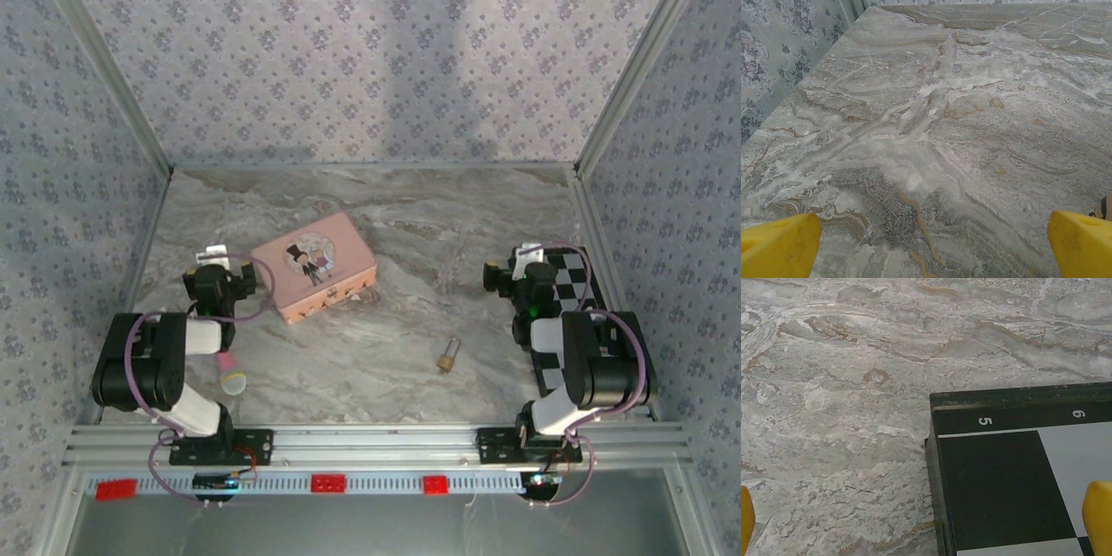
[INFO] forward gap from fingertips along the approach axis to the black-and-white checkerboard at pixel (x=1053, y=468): 3 centimetres
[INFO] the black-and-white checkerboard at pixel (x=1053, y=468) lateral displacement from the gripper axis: 5 centimetres right
